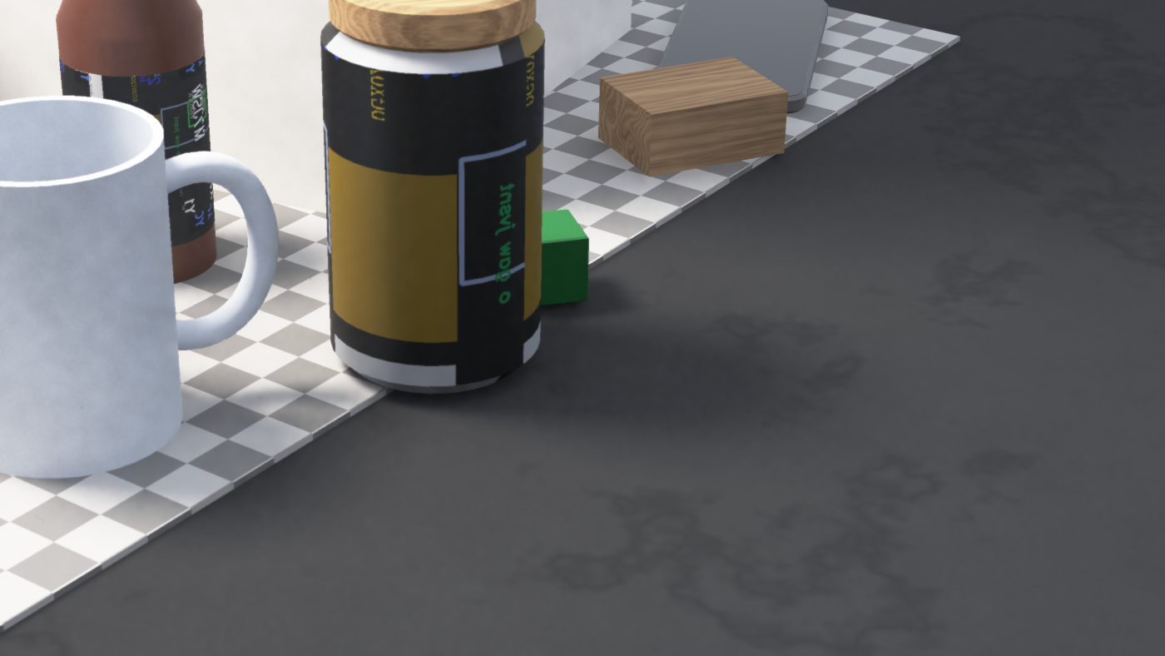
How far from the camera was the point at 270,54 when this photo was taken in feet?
2.757

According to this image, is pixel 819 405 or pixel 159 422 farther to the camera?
pixel 819 405

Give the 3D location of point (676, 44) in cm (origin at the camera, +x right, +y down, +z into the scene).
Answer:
(4.4, -13.3, 102.2)

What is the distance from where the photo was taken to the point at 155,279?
0.672 meters

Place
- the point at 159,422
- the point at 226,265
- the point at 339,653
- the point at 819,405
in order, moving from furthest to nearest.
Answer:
the point at 226,265
the point at 819,405
the point at 159,422
the point at 339,653

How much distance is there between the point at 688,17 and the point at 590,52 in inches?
2.49

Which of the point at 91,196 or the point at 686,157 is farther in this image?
the point at 686,157

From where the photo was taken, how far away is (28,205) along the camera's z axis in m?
0.635

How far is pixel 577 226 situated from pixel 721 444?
0.121 metres

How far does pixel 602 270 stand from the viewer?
825 mm

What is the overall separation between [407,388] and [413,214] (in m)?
0.065

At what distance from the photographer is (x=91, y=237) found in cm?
64.6

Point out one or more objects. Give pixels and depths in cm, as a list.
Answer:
- mug [102, 283]: 65.4 cm

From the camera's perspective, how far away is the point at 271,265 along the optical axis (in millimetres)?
712

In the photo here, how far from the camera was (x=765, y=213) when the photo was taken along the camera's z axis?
876 mm

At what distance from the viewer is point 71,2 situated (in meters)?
0.761

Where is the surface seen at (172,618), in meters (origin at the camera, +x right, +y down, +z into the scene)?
(-0.116, 0.082, 0.616)

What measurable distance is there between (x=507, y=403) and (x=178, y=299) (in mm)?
140
